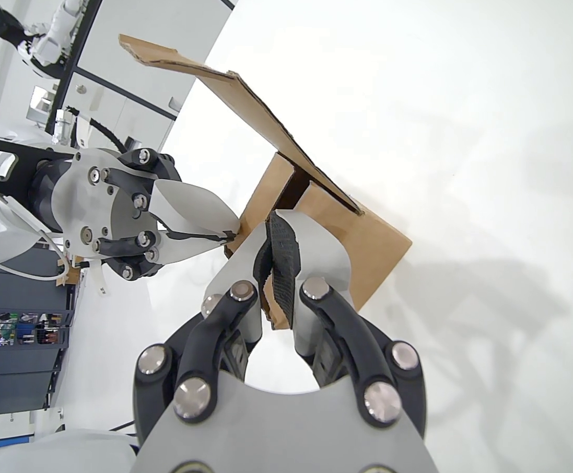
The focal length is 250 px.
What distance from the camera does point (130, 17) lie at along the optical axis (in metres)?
0.575

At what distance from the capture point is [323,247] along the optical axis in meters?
0.096

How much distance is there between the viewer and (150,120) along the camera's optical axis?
29.62 inches

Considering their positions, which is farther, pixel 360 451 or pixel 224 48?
pixel 224 48

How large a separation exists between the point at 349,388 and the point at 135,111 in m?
0.896

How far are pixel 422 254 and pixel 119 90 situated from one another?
2.802 feet

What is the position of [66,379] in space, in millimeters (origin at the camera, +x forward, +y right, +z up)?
(3586, -3252, -2104)

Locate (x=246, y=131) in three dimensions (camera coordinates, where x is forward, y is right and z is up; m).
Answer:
(0.349, -0.059, 0.146)

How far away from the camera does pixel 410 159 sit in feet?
0.589

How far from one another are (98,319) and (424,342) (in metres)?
3.811

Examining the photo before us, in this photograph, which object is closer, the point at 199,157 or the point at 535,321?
the point at 535,321

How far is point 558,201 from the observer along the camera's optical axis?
0.118 meters

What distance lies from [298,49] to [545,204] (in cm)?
30.7

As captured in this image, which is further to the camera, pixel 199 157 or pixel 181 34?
pixel 181 34

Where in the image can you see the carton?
[371,255]

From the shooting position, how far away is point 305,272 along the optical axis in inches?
3.49

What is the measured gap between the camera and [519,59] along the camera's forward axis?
0.137m

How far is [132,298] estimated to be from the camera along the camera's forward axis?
2445 mm
